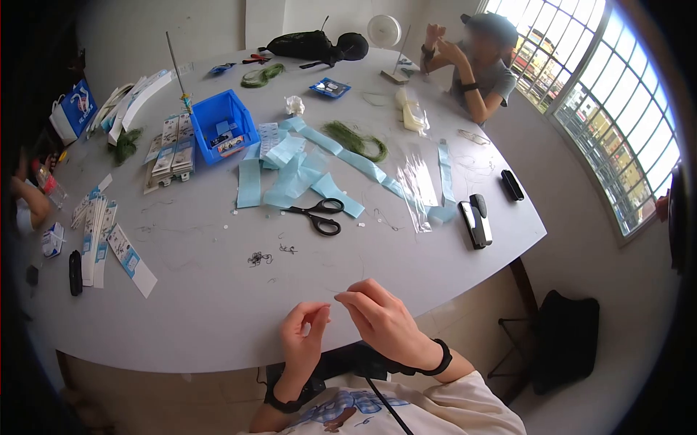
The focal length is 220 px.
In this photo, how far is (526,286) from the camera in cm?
124.0

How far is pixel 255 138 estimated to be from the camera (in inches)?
16.72

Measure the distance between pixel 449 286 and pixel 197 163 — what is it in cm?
59.8

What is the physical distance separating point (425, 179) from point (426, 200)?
0.063m

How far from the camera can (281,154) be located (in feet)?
1.366

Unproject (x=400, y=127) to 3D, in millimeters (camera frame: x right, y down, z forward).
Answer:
(154, -266, 596)

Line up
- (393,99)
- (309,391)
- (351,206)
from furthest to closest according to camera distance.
(393,99) > (351,206) > (309,391)

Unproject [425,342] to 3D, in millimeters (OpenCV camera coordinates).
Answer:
(98, 158, 239)

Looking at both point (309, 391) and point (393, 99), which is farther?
point (393, 99)

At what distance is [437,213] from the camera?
0.463 meters

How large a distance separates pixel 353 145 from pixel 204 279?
42.5 centimetres

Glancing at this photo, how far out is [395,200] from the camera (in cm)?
45.5

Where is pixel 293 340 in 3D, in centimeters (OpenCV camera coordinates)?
(-7.0, 15.6, 24.7)

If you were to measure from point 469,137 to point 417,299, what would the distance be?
62.6 centimetres

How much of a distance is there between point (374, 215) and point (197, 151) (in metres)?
0.435

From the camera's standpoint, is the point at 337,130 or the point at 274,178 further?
the point at 337,130

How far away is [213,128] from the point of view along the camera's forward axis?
0.450 meters

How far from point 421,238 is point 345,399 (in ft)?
1.085

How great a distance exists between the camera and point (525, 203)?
1.872 feet

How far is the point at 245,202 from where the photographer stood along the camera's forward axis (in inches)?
15.19

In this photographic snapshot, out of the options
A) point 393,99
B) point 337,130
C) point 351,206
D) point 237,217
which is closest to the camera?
point 237,217

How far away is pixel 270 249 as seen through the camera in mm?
358
